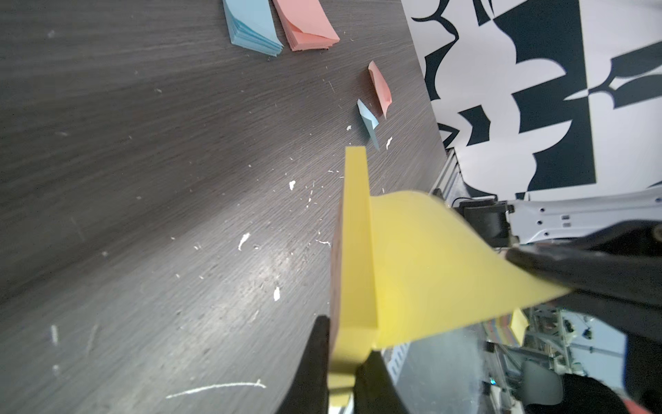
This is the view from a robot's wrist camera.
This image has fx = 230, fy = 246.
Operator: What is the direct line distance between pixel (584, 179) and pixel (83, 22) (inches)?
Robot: 35.1
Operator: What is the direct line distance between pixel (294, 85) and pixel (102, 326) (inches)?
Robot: 9.9
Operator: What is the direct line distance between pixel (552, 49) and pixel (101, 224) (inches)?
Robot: 30.7
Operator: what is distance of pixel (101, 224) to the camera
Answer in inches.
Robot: 5.6
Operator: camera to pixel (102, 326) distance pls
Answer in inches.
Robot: 5.4
